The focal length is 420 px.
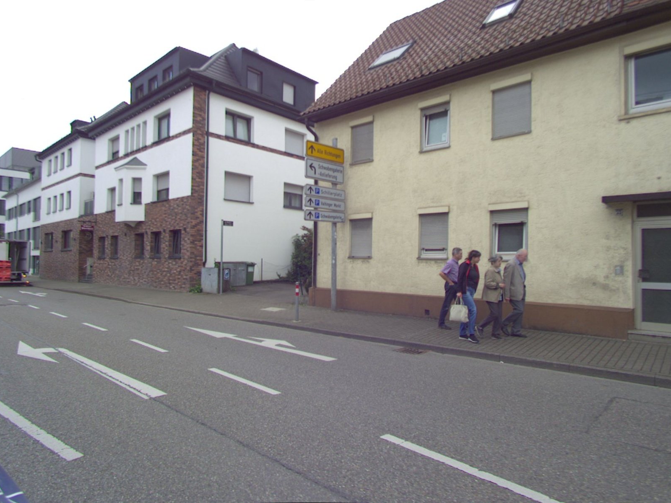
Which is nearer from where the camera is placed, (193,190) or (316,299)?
(316,299)

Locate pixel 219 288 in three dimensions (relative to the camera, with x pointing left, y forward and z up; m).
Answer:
(4.77, 16.95, -1.46)

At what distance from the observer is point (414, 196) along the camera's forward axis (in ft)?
36.3

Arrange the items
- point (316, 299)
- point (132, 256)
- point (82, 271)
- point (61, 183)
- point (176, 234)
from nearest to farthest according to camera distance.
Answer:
point (316, 299) → point (176, 234) → point (132, 256) → point (82, 271) → point (61, 183)

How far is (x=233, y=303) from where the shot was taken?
44.6 ft

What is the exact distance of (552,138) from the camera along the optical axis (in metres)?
9.07

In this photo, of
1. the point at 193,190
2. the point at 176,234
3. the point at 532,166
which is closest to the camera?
the point at 532,166

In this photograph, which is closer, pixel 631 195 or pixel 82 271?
pixel 631 195

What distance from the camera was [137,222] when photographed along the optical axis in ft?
70.5

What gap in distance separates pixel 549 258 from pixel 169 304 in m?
11.5

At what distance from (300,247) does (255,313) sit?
1090cm

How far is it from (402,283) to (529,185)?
380 centimetres

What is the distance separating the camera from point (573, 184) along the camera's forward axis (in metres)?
8.77

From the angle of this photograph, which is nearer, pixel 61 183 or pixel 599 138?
pixel 599 138

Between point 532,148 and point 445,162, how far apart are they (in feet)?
6.55

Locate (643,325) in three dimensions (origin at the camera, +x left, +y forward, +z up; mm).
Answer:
(-5584, 7953, -1318)

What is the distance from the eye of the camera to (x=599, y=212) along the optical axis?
27.9 feet

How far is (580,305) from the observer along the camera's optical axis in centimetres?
852

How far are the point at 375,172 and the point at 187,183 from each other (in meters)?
10.0

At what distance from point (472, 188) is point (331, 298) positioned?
16.6 ft

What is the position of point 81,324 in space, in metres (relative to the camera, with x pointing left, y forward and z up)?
(5.81, 9.24, -1.62)

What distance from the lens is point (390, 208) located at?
11.6 meters

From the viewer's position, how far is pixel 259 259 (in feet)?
68.8
